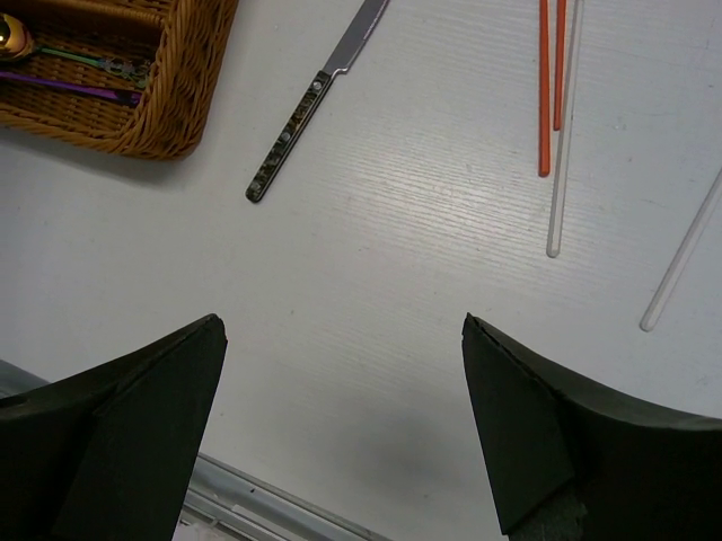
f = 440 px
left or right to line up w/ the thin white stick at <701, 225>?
Right.
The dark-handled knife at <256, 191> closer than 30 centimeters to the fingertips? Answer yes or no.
Yes.
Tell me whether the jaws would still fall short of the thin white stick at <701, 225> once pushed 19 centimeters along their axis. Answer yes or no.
No.
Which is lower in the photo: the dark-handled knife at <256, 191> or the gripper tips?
The gripper tips.
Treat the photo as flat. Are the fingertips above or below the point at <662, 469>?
Above.
